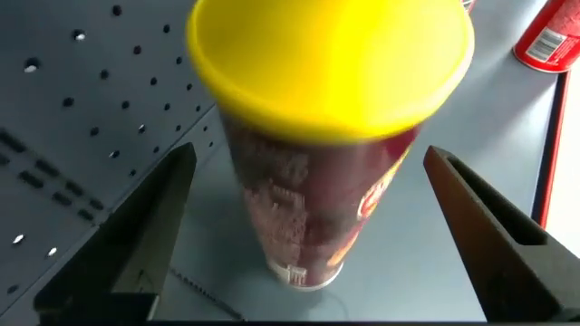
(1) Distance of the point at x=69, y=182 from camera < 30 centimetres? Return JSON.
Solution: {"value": true}
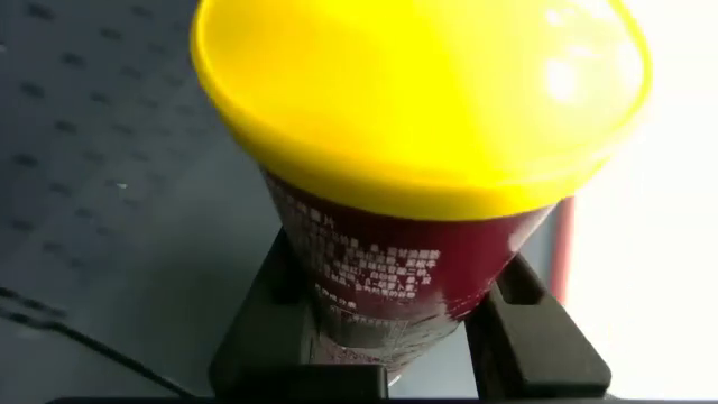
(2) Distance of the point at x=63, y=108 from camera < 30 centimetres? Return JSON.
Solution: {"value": true}
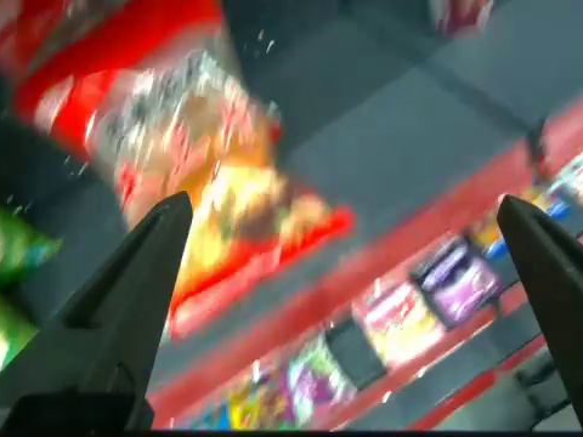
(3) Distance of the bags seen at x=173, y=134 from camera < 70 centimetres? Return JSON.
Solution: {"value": true}
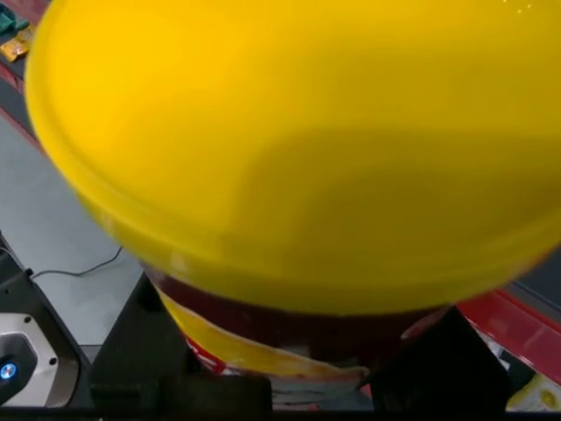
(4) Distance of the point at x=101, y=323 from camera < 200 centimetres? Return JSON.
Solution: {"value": true}
